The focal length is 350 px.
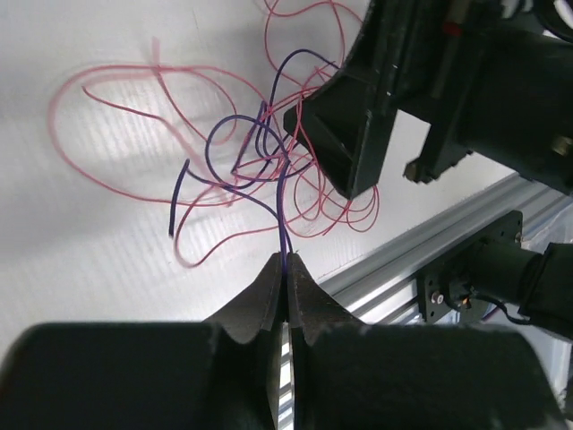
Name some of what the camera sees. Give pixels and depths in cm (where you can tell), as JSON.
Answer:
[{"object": "cables", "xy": [269, 171]}, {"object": "table", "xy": [89, 269], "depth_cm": 20.0}]

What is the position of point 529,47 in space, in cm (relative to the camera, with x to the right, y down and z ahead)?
(9.8, -6.8, 13.2)

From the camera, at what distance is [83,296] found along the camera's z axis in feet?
0.662

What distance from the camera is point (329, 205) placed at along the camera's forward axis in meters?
0.279

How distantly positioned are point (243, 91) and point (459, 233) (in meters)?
0.291

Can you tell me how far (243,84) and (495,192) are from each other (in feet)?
1.113

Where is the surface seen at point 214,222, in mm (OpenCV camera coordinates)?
(-42, -1, 233)

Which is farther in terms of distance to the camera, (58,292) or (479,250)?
(479,250)

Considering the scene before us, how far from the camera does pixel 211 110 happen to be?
0.708ft

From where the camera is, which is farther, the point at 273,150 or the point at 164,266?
the point at 273,150

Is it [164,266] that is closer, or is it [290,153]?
[164,266]

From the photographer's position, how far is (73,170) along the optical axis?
0.610ft

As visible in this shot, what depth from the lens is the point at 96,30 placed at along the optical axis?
17.8cm

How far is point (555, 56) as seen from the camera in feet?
0.425

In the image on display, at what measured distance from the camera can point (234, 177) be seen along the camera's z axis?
9.15 inches

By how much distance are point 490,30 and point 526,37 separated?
0.019m

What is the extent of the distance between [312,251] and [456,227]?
0.194 meters

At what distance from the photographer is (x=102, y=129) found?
189 mm
